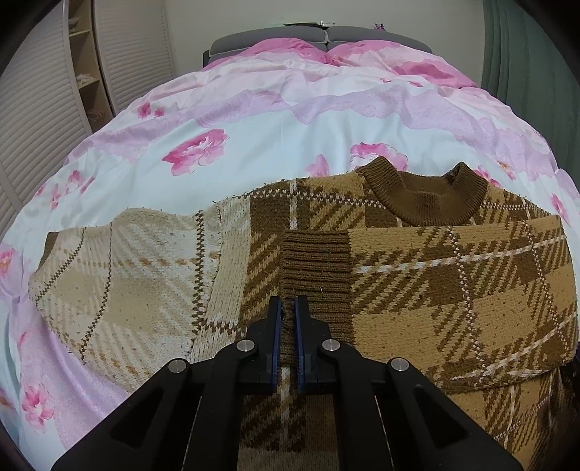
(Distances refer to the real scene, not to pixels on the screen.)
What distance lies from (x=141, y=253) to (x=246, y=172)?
0.11 meters

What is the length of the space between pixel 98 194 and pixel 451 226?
0.40 meters

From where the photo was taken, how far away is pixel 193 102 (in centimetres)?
36.8

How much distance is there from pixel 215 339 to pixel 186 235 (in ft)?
0.27

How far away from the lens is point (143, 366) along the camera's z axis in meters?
0.10

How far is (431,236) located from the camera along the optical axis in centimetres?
13.6

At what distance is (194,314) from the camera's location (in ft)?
0.40

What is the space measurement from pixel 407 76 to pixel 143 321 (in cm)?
68.8

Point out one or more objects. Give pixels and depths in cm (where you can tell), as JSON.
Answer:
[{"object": "ribbed sleeve cuff", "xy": [315, 265], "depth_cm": 13.6}, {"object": "floral duvet", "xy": [290, 138], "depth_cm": 21.4}, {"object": "louvred doors", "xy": [40, 109]}]

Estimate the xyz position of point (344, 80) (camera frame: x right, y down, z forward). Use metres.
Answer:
(0.111, -0.320, 0.332)

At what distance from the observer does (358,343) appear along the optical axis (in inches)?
4.41

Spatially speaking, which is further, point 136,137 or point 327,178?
point 136,137

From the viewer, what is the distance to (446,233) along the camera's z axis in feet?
0.44

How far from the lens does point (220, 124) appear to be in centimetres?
22.9

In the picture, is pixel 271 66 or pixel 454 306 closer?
pixel 454 306

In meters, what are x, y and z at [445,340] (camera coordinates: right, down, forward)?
(0.099, 0.058, 0.104)

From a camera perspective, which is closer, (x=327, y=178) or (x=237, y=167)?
(x=327, y=178)

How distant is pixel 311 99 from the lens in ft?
0.88
